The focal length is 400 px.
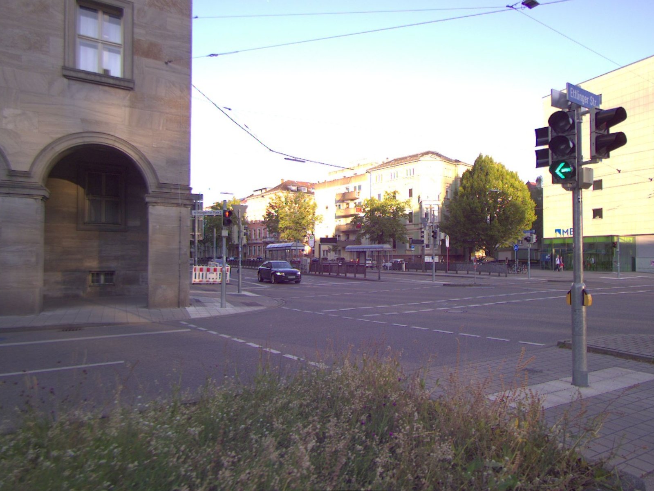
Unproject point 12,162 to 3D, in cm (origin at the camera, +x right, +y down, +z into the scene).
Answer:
(-847, -216, 1148)

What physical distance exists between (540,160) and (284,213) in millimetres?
71873

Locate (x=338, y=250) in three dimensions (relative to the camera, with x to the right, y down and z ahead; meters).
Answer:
(2.31, 0.87, 75.62)

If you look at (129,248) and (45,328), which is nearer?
(45,328)

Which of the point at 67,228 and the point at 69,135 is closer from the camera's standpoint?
the point at 69,135

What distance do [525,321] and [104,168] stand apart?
15196 mm

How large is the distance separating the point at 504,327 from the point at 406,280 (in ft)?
50.4

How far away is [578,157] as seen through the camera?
4623mm

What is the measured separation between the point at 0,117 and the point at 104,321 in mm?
6028

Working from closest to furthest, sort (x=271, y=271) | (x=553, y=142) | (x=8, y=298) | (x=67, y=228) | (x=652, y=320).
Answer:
1. (x=553, y=142)
2. (x=652, y=320)
3. (x=8, y=298)
4. (x=67, y=228)
5. (x=271, y=271)

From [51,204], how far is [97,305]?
4.65 m

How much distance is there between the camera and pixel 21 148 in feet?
38.0

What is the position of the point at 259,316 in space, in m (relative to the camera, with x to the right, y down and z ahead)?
(-1.89, 1.92, 11.48)

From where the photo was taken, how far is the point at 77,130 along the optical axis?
1213 cm

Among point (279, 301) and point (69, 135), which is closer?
point (69, 135)

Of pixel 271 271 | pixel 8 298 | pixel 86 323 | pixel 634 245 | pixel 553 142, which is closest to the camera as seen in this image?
pixel 553 142

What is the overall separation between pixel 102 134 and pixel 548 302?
14.8 m

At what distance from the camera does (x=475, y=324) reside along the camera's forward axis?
9.27 m

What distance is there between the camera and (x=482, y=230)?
52.2 meters

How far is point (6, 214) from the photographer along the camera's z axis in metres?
11.4

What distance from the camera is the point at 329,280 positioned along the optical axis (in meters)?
25.8

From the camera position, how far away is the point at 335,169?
259 feet

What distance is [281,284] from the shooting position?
2361 centimetres
